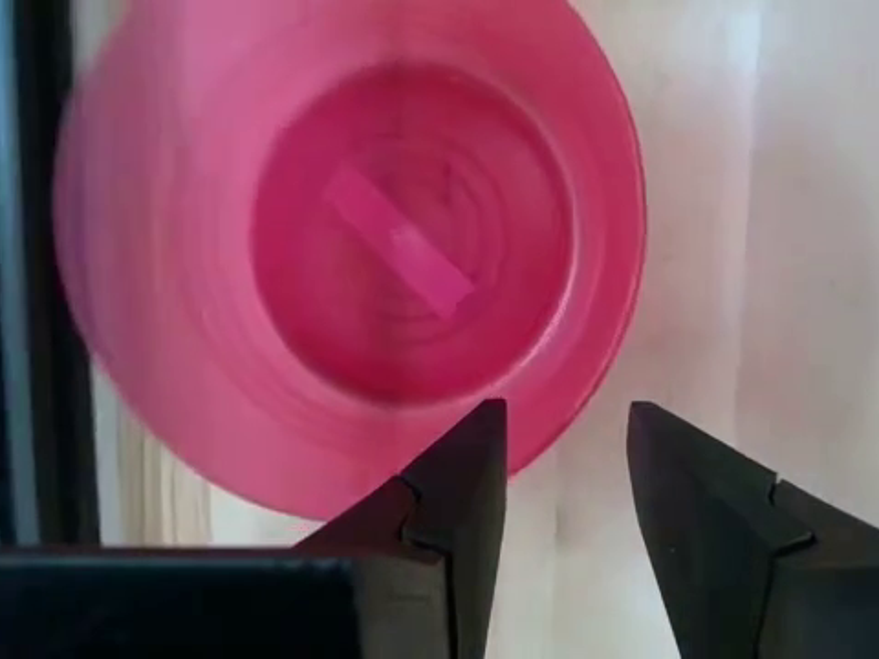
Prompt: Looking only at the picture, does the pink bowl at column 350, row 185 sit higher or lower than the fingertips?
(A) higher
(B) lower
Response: A

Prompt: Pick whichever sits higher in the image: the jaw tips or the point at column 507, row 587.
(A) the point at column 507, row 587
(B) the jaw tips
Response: B

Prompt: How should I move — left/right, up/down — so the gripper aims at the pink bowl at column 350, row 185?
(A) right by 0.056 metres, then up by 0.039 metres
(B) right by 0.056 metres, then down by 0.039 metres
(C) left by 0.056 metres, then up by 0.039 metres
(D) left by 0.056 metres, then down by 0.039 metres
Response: C

